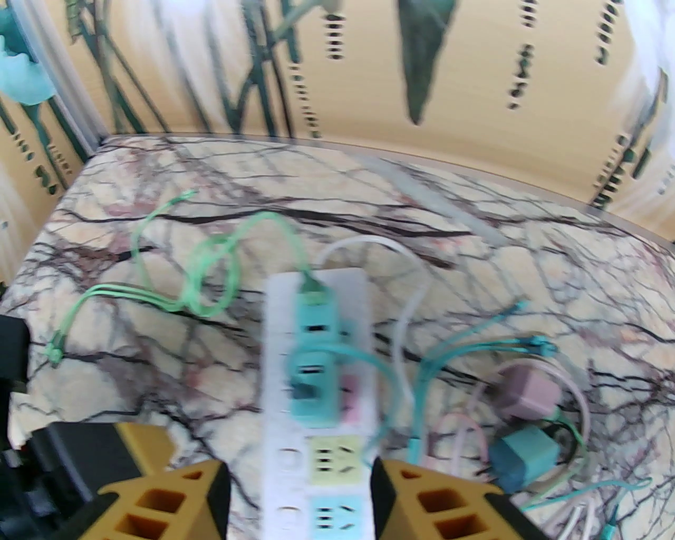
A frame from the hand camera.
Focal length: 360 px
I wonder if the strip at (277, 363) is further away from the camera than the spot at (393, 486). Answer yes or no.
yes
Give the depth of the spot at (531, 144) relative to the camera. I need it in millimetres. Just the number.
309
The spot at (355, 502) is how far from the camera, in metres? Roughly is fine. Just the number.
0.19
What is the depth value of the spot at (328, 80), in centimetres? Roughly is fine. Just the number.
34
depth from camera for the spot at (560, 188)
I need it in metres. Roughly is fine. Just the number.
0.34
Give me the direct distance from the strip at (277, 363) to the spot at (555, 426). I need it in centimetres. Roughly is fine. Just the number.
24
